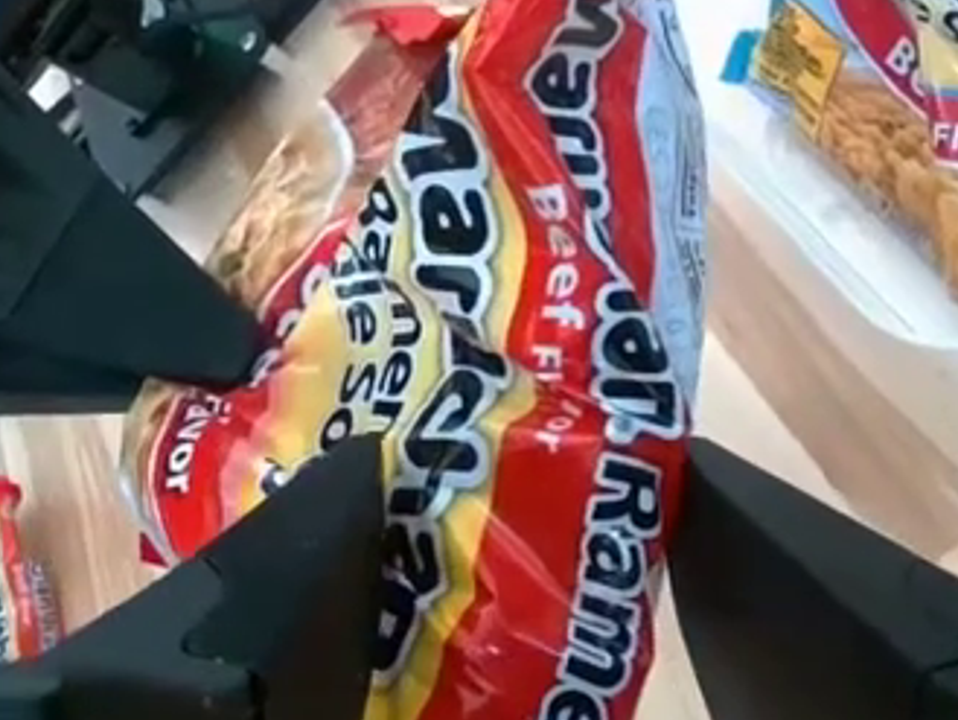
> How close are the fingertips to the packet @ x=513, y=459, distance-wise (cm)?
Close to 1.6 centimetres.
